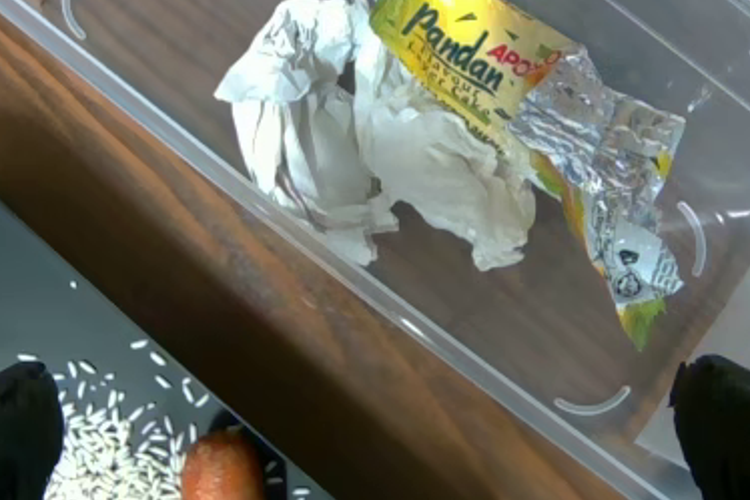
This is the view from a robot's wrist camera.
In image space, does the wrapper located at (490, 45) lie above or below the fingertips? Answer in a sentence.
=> The wrapper located at (490, 45) appears above the fingertips in the image.
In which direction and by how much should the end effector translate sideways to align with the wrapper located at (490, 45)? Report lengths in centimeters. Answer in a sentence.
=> To be in line with the wrapper located at (490, 45), the fingertips should slide 4.7 cm right.
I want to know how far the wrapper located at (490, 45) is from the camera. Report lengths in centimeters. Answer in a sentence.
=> Seen from the camera, the wrapper located at (490, 45) lies at a depth of 24.0 cm.
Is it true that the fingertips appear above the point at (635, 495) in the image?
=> Yes.
